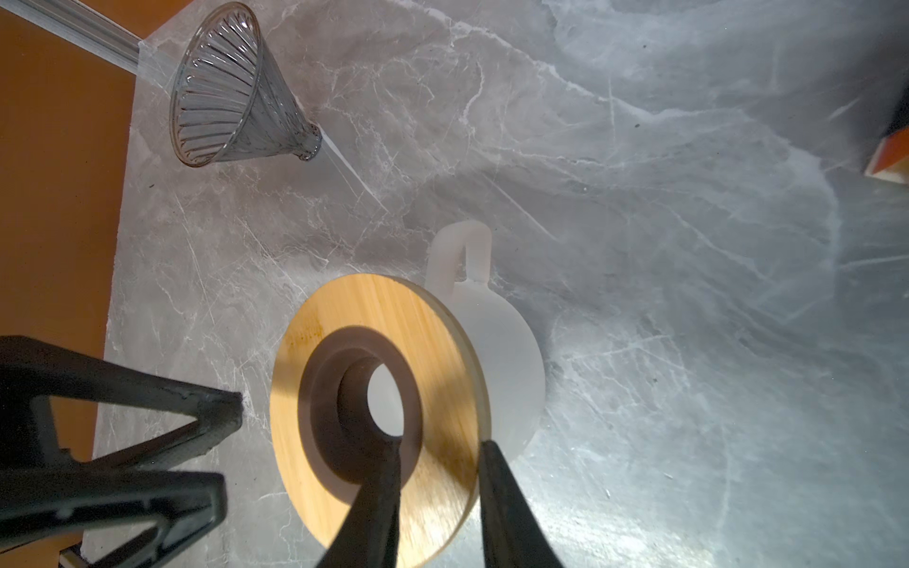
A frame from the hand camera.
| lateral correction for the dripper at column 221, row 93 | Left. |
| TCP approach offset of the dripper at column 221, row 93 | 8.9 inches. |
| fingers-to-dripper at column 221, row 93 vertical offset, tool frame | Up: 3.7 inches. |
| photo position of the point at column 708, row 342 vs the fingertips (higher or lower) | Higher. |
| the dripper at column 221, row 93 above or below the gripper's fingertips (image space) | Above. |
